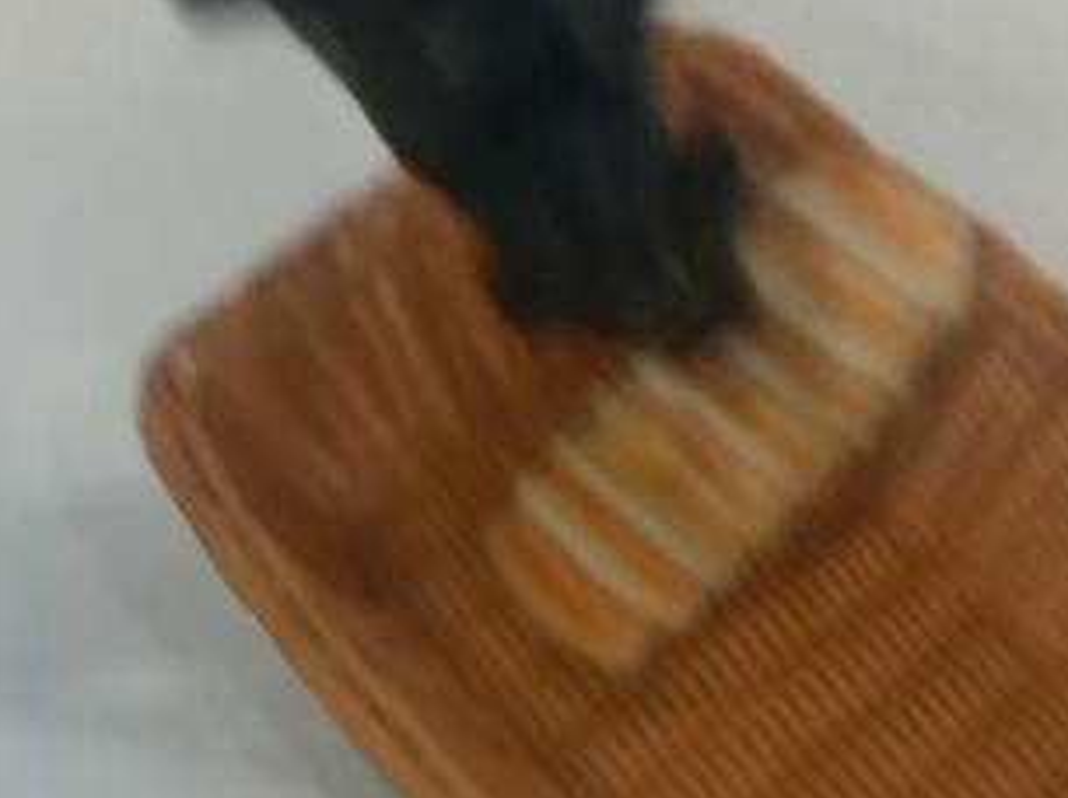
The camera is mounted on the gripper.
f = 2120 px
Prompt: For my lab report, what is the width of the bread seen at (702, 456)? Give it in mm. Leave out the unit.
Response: 50

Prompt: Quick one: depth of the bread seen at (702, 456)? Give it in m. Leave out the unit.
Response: 0.539

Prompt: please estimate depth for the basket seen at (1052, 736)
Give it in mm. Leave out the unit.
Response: 555

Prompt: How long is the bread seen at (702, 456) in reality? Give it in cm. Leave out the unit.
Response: 14.5

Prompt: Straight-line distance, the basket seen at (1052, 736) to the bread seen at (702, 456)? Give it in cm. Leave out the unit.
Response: 11.8

